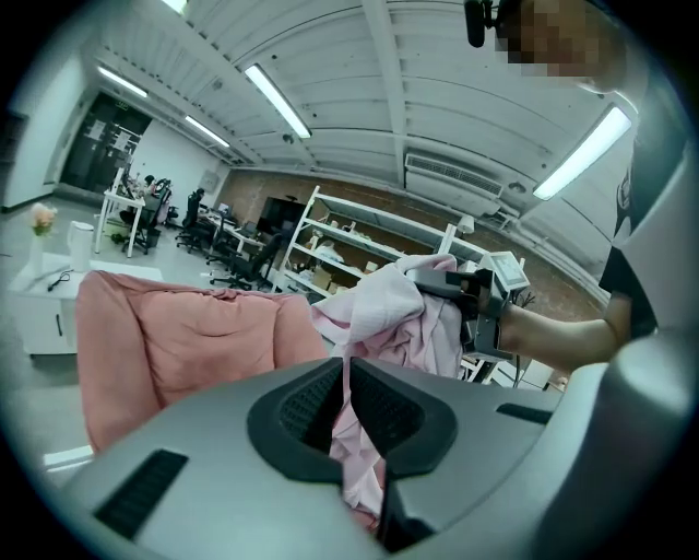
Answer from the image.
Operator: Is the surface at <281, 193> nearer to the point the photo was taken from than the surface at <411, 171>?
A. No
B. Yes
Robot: A.
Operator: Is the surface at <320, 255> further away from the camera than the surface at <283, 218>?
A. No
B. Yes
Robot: A.
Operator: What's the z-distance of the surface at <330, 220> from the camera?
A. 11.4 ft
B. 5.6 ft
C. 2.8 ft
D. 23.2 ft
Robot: A.
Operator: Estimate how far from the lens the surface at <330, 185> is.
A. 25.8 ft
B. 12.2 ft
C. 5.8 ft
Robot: B.
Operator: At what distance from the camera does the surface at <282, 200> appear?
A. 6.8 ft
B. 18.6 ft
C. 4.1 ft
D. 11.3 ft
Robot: D.
